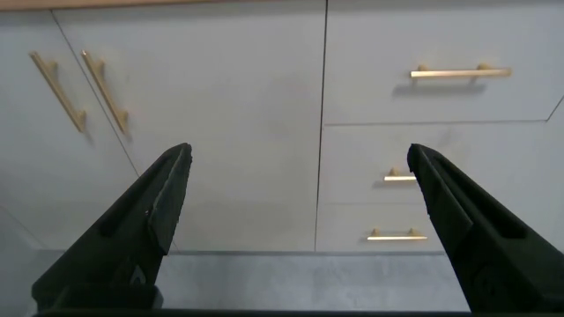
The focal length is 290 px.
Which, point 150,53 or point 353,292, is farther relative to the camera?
point 353,292

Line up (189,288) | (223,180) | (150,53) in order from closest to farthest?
(150,53) → (223,180) → (189,288)

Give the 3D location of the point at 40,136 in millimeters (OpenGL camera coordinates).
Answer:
(-442, 37, -531)

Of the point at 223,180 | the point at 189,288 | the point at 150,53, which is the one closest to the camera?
the point at 150,53

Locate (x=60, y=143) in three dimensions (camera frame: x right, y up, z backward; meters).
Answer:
(-0.411, 0.025, -0.539)

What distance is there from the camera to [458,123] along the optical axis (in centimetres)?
48.1

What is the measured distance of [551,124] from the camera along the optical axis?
481 millimetres

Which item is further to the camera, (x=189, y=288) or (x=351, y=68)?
(x=189, y=288)

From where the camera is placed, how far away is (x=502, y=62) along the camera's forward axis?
0.41 metres

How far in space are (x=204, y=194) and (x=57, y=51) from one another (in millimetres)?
348

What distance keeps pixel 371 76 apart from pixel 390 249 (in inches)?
20.34

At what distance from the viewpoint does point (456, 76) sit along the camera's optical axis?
1.334ft

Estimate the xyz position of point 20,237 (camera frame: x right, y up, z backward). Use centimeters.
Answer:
(-68.4, -21.2, -76.1)

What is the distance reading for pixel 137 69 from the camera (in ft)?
1.42

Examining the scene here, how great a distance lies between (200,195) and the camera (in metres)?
0.62

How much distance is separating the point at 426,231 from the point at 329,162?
0.34 metres

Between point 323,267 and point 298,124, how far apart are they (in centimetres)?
49.6

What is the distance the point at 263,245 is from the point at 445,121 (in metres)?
0.51

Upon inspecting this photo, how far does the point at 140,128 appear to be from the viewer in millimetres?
507

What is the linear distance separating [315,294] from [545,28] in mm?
736

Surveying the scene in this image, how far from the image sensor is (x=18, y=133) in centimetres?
52.6

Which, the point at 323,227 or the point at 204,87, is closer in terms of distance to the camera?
the point at 204,87

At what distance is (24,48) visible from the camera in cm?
41.7
